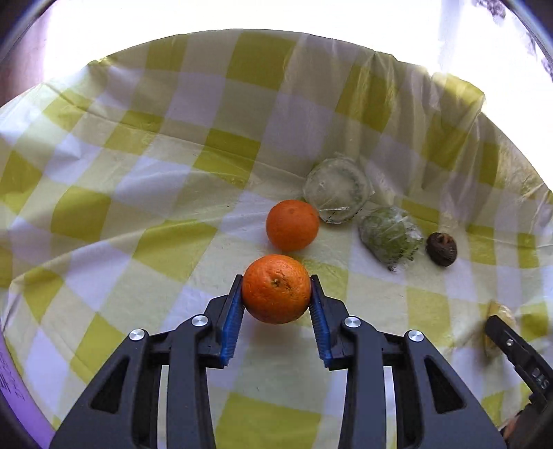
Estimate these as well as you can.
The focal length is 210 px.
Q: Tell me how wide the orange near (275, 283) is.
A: 33 millimeters
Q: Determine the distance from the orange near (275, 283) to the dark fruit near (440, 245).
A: 188 millimeters
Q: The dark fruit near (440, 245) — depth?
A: 173 millimeters
